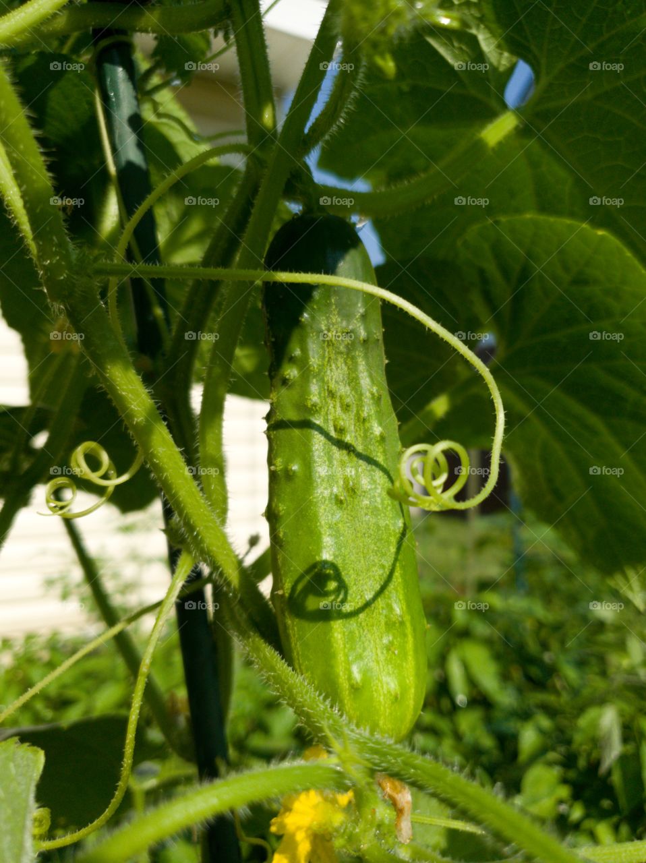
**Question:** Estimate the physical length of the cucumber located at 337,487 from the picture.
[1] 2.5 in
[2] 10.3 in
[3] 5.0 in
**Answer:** 3

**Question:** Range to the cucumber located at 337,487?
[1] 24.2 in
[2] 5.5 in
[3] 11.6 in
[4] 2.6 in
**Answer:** 3

